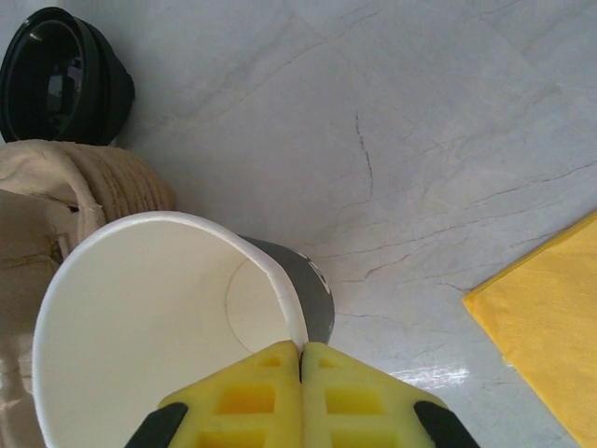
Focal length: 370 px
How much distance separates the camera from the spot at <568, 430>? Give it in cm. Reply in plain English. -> That's 17.9 cm.
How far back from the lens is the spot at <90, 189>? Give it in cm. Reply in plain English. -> Roughly 15.6 cm.
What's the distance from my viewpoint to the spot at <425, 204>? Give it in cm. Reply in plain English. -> It's roughly 19.2 cm from the lens.
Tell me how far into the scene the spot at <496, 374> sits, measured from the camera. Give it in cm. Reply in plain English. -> It's 18.8 cm away.
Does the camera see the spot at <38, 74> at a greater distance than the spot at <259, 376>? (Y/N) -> Y
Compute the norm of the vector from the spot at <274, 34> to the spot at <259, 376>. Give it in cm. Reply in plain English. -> Just about 19.4 cm.
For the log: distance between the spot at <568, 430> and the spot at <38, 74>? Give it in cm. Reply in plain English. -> Looks like 36.8 cm.
